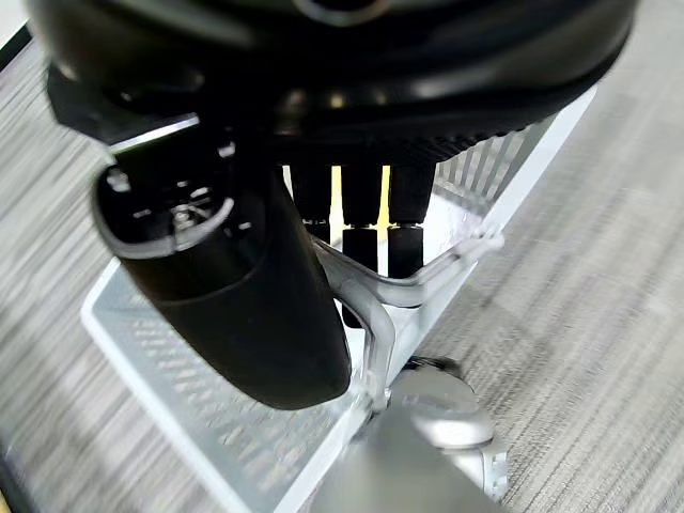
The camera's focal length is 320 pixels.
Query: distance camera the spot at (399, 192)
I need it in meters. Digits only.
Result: 0.123
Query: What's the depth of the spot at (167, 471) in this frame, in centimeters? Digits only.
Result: 64.6
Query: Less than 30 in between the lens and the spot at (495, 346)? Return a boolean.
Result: True
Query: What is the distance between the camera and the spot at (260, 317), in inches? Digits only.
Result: 2.6
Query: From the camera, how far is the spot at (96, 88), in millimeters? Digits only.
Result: 50
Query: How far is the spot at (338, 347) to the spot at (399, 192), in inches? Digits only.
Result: 2.6
